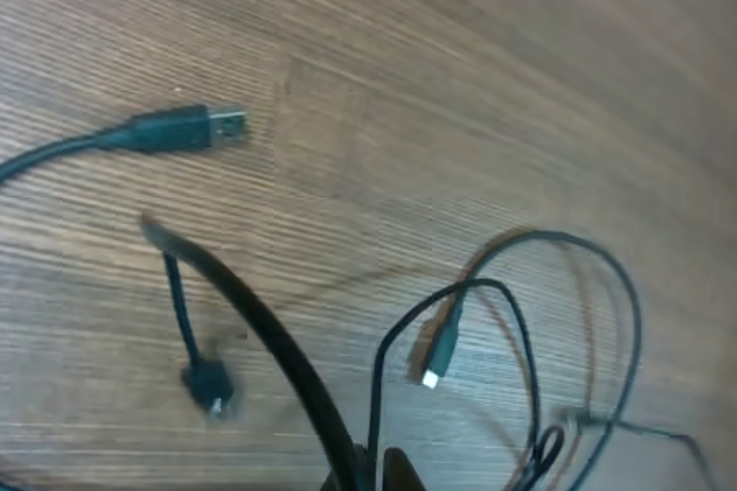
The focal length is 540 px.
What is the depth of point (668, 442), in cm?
35.1
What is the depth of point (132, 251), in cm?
18.5
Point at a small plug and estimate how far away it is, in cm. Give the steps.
Location: (205, 374)
Edges: (198, 362), (224, 414)
Span in pixels = √((224 - 198)² + (414 - 362)²) = 58 px
True span ≈ 2.2 cm
Depth = focal length · true span / span in pixels = 540 · 2.2 / 58 = 20.5 cm
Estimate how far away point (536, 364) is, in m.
0.286
